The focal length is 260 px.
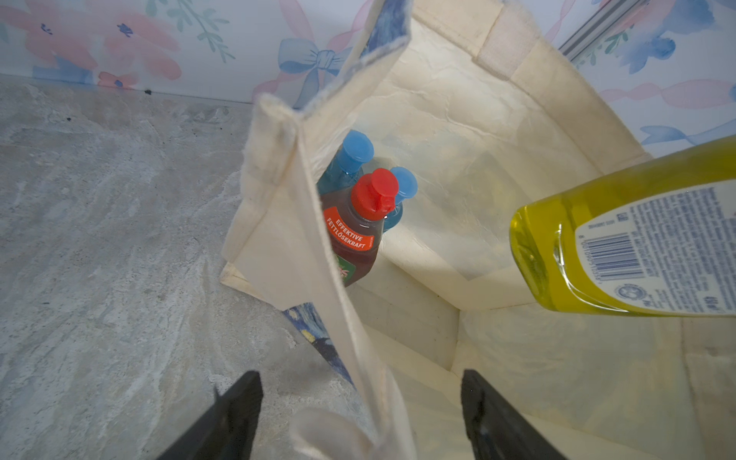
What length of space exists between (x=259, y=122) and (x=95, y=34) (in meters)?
0.389

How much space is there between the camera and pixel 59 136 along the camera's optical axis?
272 mm

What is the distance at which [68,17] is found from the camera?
26.4 centimetres

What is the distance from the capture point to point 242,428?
7.9 cm

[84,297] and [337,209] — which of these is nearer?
[337,209]

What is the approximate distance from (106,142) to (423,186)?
0.366 meters

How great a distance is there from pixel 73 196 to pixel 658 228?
0.467m

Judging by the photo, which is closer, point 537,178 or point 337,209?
point 337,209

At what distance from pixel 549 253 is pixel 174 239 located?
13.89 inches

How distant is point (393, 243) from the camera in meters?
0.382

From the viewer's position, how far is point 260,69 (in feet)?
1.242

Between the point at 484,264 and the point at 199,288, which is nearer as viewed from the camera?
the point at 199,288

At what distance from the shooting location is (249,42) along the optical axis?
0.343 meters

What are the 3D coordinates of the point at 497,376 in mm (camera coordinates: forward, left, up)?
(315, -166, -163)

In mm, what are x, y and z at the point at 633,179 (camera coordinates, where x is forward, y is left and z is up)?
(150, -158, 30)

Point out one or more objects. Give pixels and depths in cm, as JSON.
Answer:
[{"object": "brown red-capped bottle", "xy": [354, 235], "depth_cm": 19.4}]

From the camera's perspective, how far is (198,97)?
38.0 centimetres

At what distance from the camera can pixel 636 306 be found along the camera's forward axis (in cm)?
15.2
